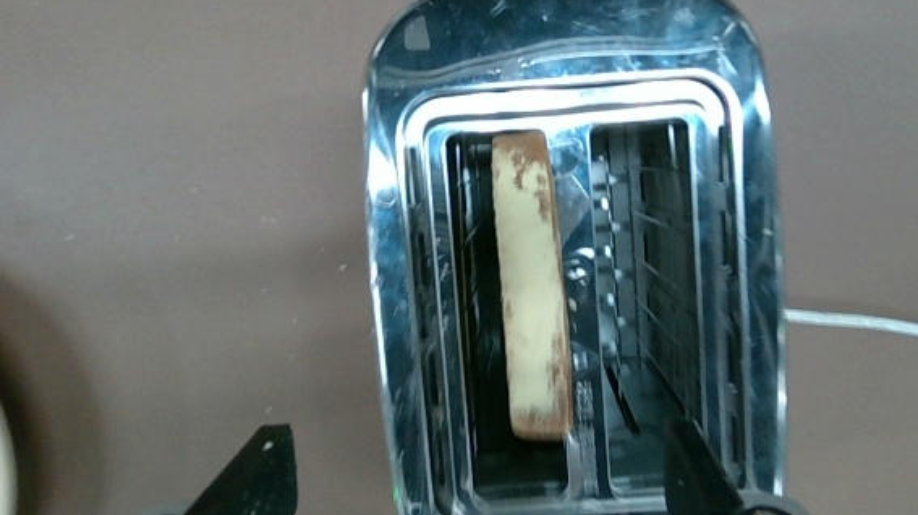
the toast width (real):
2.0 centimetres.
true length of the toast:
10.4 centimetres.
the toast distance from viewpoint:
20.4 centimetres.
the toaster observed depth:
22.0 centimetres.
